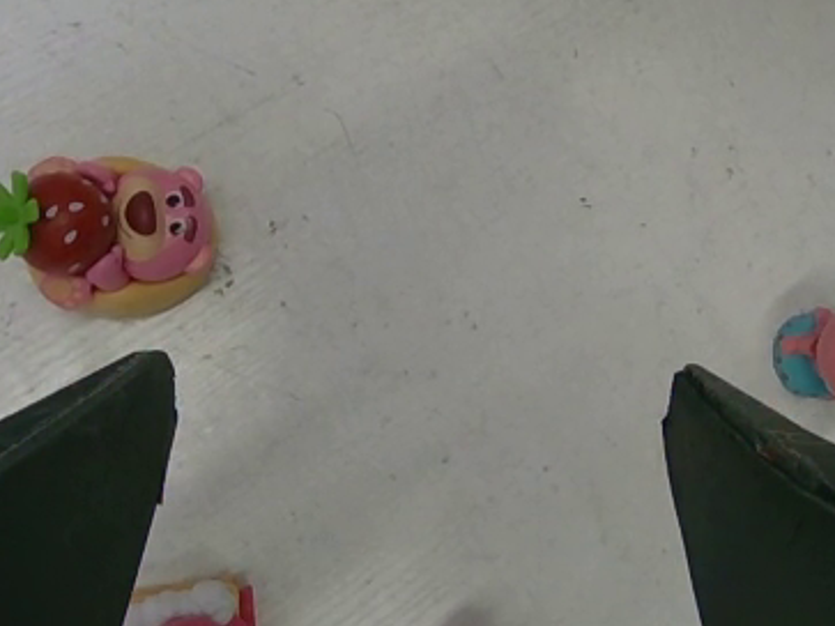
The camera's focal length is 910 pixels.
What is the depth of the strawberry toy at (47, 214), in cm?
26.7
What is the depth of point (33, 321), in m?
0.304
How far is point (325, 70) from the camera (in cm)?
34.6
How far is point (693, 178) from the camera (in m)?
0.376
